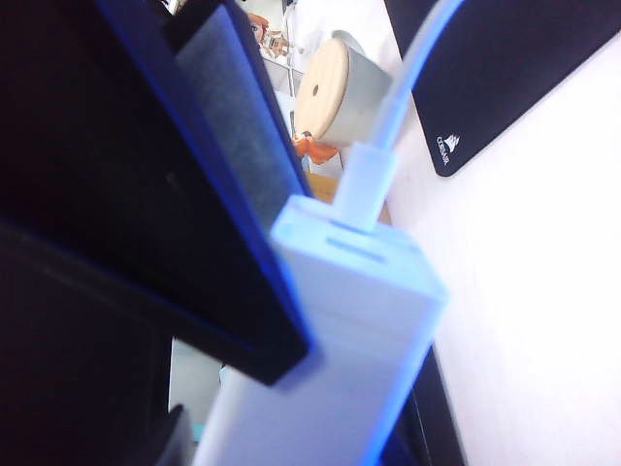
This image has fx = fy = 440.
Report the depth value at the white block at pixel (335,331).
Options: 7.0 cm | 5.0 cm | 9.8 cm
7.0 cm
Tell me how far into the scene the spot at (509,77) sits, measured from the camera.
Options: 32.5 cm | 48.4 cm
32.5 cm
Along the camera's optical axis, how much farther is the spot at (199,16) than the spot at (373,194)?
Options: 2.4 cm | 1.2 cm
2.4 cm
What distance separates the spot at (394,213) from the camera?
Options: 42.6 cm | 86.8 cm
42.6 cm
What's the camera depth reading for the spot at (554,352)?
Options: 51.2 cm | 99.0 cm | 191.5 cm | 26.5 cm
26.5 cm
